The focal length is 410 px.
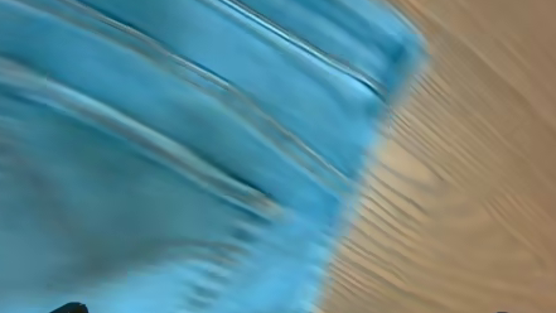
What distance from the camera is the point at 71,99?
8.74 inches

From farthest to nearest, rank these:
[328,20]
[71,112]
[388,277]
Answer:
[388,277] → [328,20] → [71,112]

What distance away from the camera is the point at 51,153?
0.22 metres

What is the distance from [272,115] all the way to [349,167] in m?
0.06

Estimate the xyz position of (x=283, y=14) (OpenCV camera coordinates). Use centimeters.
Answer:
(0.3, -8.4, 24.9)

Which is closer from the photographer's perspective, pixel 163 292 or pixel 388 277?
pixel 163 292

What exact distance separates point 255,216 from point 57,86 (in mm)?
131

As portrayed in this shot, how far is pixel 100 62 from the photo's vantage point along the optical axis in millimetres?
224

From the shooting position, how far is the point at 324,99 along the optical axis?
10.29 inches

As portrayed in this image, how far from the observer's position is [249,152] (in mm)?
251

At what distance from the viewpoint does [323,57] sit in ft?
0.85

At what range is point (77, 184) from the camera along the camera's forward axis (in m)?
0.23

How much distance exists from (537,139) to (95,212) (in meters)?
0.32

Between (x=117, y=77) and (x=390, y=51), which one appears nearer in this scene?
(x=117, y=77)

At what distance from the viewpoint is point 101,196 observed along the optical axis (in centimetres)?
23.0

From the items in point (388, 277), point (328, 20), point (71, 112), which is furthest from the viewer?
point (388, 277)

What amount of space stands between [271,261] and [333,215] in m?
0.05

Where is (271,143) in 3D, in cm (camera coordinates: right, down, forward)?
(-0.4, -0.8, 25.4)

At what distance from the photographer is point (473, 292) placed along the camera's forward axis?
1.022 feet

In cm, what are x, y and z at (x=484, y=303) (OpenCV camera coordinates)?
(16.6, 11.8, 31.6)

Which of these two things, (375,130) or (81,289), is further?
(375,130)

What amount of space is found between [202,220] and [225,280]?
1.65 inches

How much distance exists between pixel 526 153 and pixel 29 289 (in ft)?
1.15
